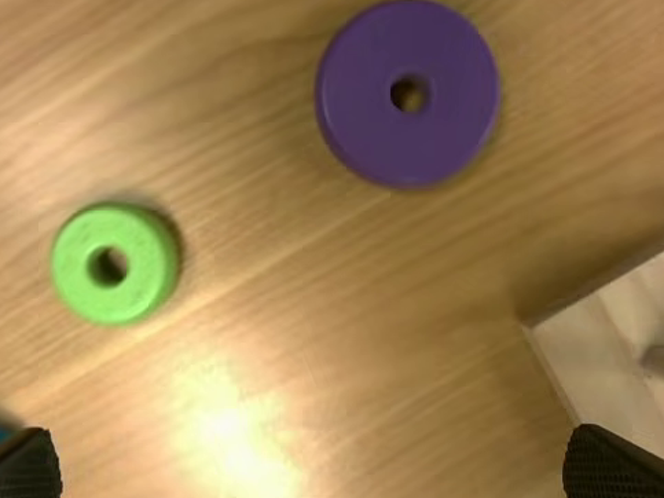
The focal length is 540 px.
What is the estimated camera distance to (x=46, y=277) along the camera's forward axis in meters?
0.235

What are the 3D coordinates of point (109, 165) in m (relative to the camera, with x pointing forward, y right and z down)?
(0.235, -0.098, -0.037)

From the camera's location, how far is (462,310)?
0.819 feet

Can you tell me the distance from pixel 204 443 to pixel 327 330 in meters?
0.078

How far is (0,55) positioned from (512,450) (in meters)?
0.293

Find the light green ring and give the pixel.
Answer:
(114,263)

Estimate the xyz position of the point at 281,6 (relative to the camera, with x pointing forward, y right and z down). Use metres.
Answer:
(0.237, -0.022, -0.105)

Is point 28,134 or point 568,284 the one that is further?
point 568,284

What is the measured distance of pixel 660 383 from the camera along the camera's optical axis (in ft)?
0.769

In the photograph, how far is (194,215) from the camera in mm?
238

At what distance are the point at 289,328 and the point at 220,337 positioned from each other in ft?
0.104

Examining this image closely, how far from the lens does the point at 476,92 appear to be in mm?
225

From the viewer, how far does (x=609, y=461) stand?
7.2 centimetres

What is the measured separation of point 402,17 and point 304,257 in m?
0.108

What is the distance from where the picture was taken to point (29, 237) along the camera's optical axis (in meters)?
0.233

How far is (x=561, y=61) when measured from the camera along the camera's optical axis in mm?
247
